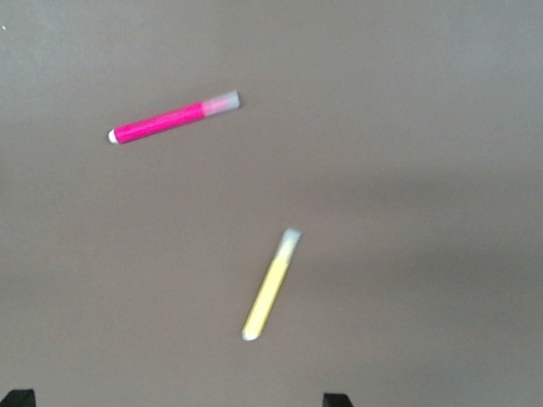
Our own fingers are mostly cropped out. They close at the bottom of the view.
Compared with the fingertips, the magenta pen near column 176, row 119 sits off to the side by 26 millimetres to the left.
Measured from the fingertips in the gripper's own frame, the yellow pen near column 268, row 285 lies 71 millimetres to the right, 46 millimetres down and 359 millimetres forward.
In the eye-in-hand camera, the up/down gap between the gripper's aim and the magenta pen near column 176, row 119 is 128 millimetres up.
